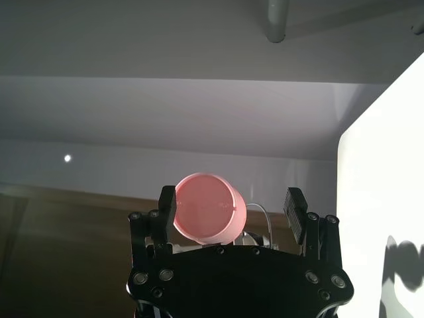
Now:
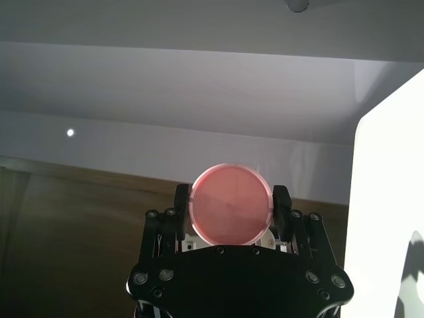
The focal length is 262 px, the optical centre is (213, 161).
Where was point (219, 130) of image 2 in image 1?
[212, 150]
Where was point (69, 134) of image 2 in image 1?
[67, 159]
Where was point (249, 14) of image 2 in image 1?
[233, 46]
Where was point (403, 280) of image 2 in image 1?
[383, 284]
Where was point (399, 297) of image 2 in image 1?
[381, 301]
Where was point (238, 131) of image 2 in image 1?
[229, 151]
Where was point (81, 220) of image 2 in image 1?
[78, 244]
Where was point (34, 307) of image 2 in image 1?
out of view
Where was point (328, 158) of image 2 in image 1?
[316, 174]
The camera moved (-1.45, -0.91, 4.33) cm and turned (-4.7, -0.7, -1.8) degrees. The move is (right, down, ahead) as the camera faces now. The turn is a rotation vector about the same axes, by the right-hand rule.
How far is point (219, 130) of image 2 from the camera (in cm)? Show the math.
Match in image 1: (212, 150)
Lens distortion: small
Without the rotation = (212, 150) rotated by (4.7, 0.7, 1.8) degrees = (216, 128)
Disparity in x = 216 - 219 = -3 px, too small to triangulate
Depth ≈ 106.7 cm
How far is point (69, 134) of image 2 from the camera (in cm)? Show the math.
Match in image 1: (67, 159)
Lens distortion: small
Without the rotation = (67, 159) rotated by (4.7, 0.7, 1.8) degrees = (71, 133)
Disparity in x = 71 - 69 = 2 px, too small to triangulate
Depth ≈ 123.1 cm
